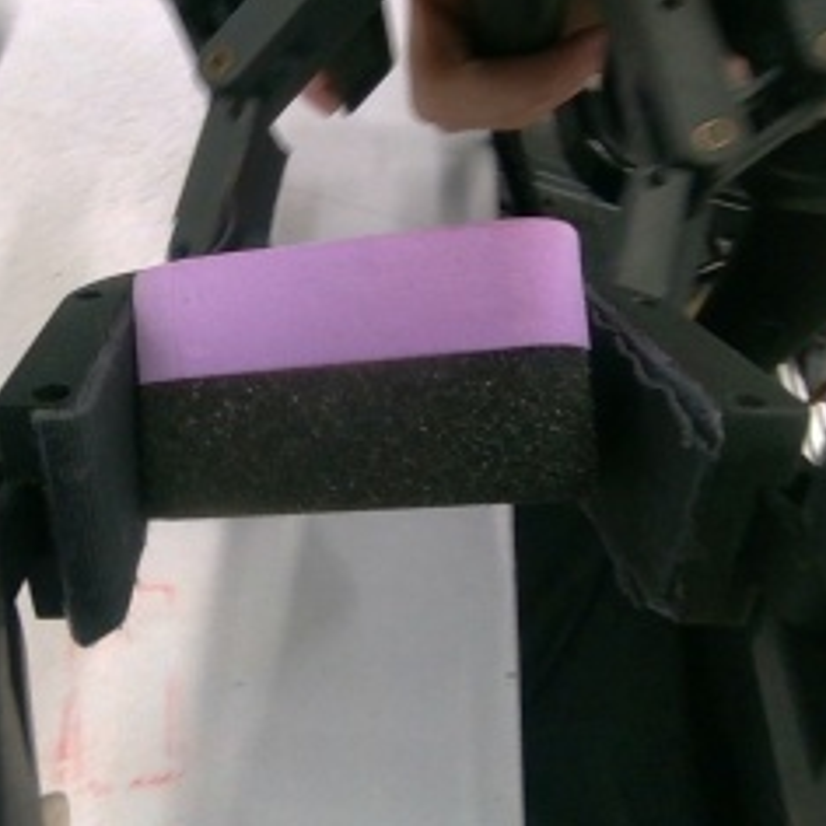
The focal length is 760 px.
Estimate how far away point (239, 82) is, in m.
0.143
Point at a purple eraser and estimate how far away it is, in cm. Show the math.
Location: (449, 292)
Endpoints: (138, 318), (577, 280)
Span in the image = √((577 - 138)² + (318 - 280)²) = 441 px
Actual span ≈ 5.7 cm
Depth = focal length × actual span / span in the image = 760 × 5.7 / 441 = 9.8 cm
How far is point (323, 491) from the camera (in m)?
0.100
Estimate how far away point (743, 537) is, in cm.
8.3
